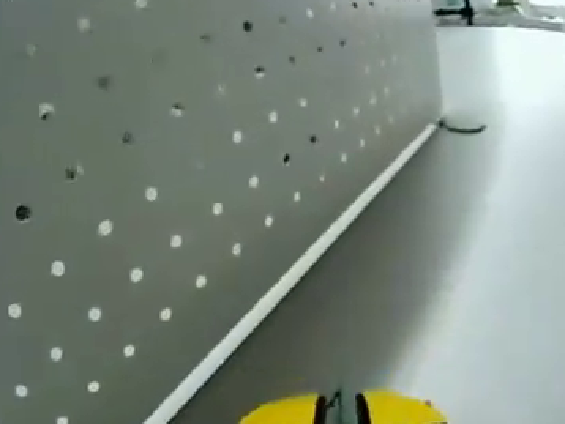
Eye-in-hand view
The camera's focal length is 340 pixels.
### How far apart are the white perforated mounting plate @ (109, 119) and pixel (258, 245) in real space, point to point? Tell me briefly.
Measured point to point, the white perforated mounting plate @ (109, 119) and pixel (258, 245) are 10.4 centimetres apart.

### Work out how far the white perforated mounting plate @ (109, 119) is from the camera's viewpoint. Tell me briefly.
Looking through the camera, the white perforated mounting plate @ (109, 119) is about 11.4 centimetres away.

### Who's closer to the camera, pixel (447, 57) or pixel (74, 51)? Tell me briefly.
Of pixel (74, 51) and pixel (447, 57), the one nearer the lens is pixel (74, 51).

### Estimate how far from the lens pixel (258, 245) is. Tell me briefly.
Seen from the camera, pixel (258, 245) lies at a depth of 18.4 centimetres.

